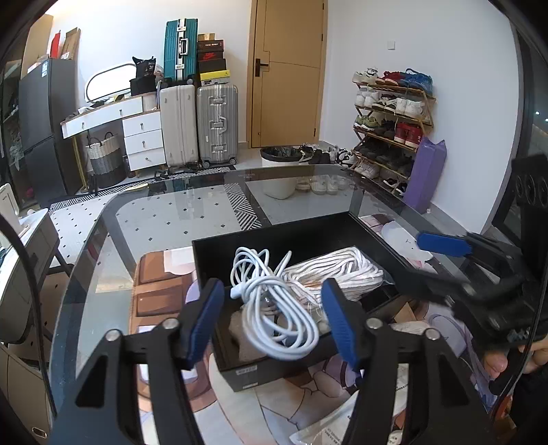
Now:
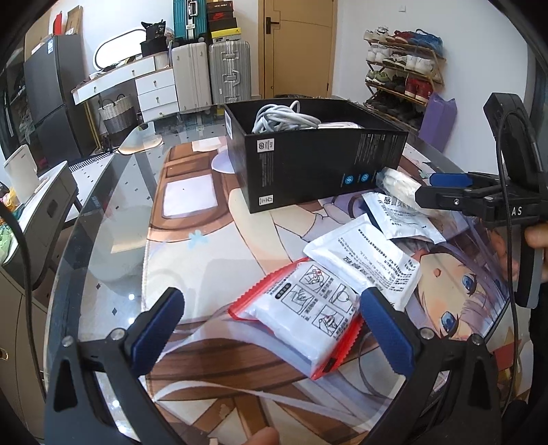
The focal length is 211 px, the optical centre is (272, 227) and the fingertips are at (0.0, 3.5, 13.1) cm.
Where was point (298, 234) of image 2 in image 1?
[285, 416]
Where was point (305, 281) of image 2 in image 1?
out of view
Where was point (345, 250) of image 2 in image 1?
[330, 440]
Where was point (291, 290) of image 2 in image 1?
out of view
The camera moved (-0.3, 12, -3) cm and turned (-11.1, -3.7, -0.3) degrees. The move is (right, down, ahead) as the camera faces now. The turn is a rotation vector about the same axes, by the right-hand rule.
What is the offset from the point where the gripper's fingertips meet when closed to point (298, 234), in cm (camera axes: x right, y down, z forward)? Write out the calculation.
Same point in image 1: (285, 416)
Lens distortion: too large to triangulate
Depth by eye ≈ 17.2 cm
Right of the camera = (x − centre x) × depth ÷ focal length = (298 − 272) × 17.2 ÷ 211 = 2.1 cm
Down from the camera = (y − centre y) × depth ÷ focal length = (234 − 227) × 17.2 ÷ 211 = 0.6 cm
Offset = (right, down, depth) − fingertips = (2.1, 0.6, 17.2) − (0.0, 3.5, 13.1) = (2.1, -2.9, 4.1) cm
Between the fingers? no
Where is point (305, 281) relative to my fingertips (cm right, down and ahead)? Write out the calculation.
Same point in image 1: out of view, so can't triangulate
Depth by eye ≈ 11.5 cm
Right of the camera ≈ 1.8 cm
Down from the camera ≈ 3.1 cm
Offset = (right, down, depth) − fingertips = (1.8, 3.1, 11.5) − (0.0, 3.5, 13.1) = (1.8, -0.4, -1.6) cm
Between the fingers? yes
